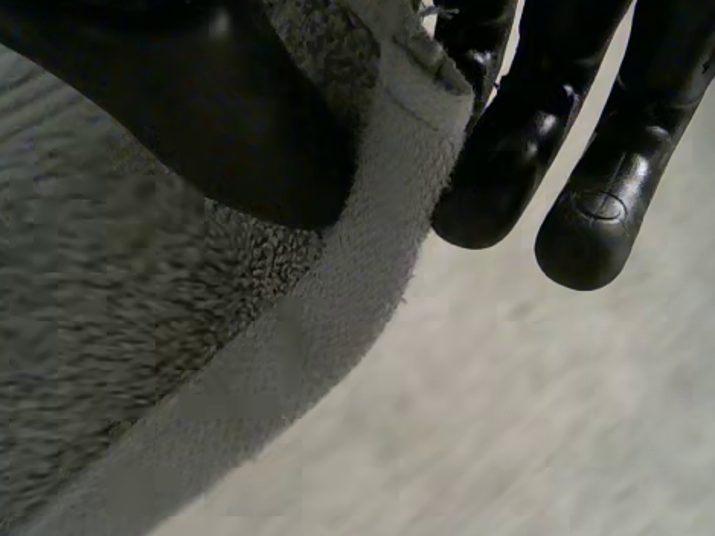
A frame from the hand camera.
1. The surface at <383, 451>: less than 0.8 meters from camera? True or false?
True
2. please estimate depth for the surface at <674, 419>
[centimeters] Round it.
74 centimeters
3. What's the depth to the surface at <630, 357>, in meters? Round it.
0.74 meters
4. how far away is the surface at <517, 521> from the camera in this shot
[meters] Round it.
0.61 meters
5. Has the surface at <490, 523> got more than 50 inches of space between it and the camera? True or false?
False
